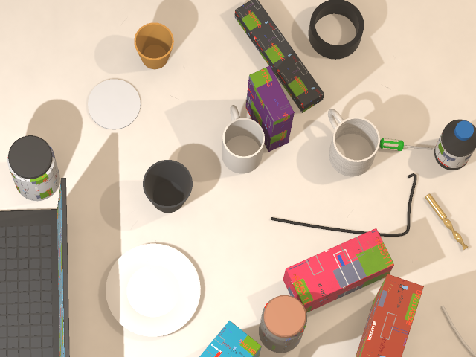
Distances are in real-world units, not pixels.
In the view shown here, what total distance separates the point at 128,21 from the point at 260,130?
1.093 ft

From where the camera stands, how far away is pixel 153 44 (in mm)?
2947

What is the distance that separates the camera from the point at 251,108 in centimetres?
287.9

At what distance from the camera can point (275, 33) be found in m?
2.925

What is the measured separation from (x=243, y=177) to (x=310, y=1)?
34.5cm

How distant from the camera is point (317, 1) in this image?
2.983 m

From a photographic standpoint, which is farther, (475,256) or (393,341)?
(475,256)

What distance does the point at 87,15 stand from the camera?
296.3cm

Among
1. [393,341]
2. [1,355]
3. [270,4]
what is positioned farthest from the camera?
[270,4]

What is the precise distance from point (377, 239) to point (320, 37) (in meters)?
0.403

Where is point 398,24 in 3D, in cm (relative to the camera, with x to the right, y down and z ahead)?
(28.2, -27.2, 297.6)

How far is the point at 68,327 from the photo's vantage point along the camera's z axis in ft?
8.557

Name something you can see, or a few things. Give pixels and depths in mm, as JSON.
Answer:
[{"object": "plate", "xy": [152, 290], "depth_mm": 2832}, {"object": "mug", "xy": [242, 143], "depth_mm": 2905}]

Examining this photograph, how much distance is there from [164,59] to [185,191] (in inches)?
9.06

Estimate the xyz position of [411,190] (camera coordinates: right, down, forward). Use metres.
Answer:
(0.297, 0.020, 2.891)

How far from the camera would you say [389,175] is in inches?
114.24

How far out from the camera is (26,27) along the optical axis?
2.954 meters

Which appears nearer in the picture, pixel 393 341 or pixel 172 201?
pixel 393 341
